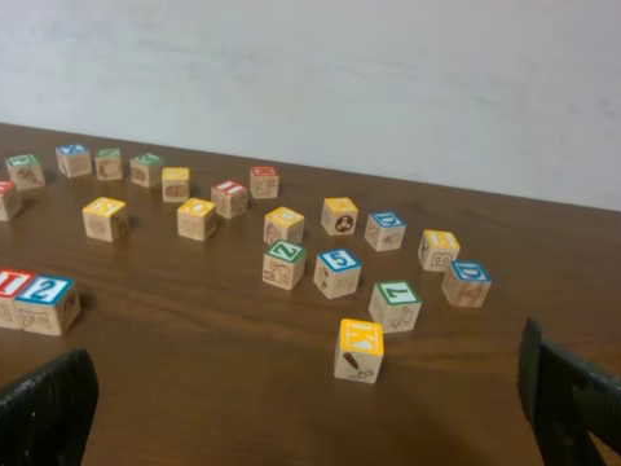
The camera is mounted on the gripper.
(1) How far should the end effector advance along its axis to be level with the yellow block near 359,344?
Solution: 6 inches
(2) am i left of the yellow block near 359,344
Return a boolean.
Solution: true
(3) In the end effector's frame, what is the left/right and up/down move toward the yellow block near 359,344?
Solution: right 2 inches; down 5 inches
